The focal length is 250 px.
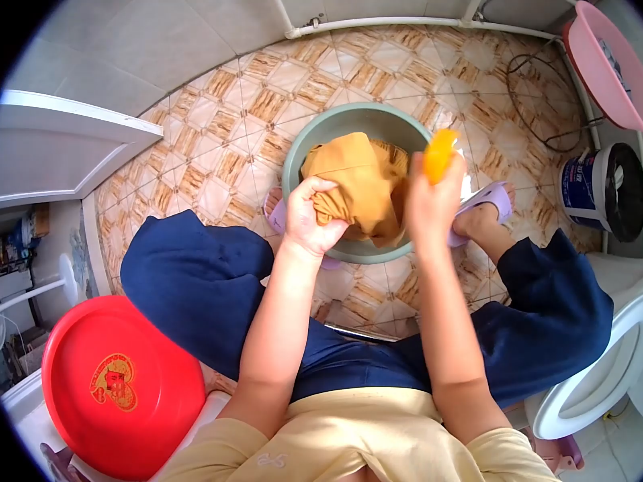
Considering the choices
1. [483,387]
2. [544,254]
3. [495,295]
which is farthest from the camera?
[495,295]

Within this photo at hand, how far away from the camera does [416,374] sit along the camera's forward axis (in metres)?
0.32

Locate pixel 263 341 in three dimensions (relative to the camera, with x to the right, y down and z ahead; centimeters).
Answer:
(-7.8, 12.9, 29.5)

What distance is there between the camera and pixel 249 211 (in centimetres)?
67.4

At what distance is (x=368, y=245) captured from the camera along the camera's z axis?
54.3 cm

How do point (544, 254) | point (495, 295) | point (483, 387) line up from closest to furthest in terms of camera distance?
1. point (483, 387)
2. point (544, 254)
3. point (495, 295)

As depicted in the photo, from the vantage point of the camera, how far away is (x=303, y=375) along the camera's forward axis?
1.115 ft

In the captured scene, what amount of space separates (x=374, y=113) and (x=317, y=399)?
27.40 inches

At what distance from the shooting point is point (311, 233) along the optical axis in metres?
0.32

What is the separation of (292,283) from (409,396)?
0.23 meters

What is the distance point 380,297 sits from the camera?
0.65 metres

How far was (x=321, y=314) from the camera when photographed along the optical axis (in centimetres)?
67.8

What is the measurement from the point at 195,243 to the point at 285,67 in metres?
0.59

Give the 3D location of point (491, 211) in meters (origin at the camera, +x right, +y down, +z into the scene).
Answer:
(0.399, -0.075, 0.481)

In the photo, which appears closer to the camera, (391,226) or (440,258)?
(440,258)

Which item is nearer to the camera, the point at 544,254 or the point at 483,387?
the point at 483,387

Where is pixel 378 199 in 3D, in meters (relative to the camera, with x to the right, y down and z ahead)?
(0.069, -0.051, 0.294)

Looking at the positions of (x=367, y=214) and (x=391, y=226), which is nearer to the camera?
(x=367, y=214)

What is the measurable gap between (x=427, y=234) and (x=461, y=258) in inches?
17.04

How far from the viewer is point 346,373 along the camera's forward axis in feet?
1.06

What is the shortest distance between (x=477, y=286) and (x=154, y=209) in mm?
1106

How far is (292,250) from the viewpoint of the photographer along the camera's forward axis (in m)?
0.31

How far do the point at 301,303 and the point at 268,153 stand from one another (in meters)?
0.47
